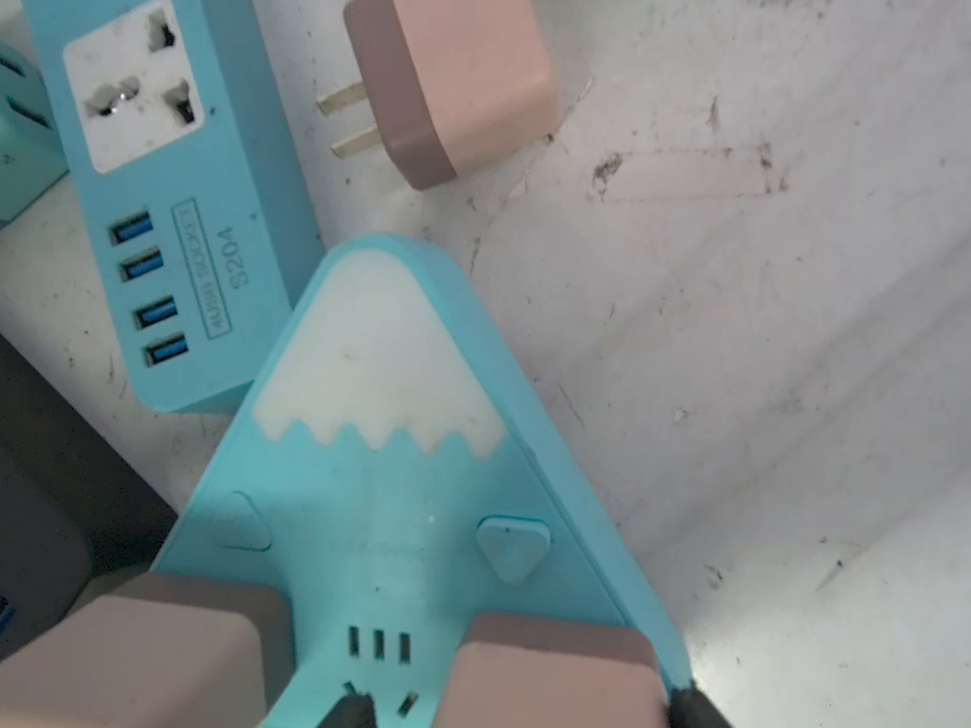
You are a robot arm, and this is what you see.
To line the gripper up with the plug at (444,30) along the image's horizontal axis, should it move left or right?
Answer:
left
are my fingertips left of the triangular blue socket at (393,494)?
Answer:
no
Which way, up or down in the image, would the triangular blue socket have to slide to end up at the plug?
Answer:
up
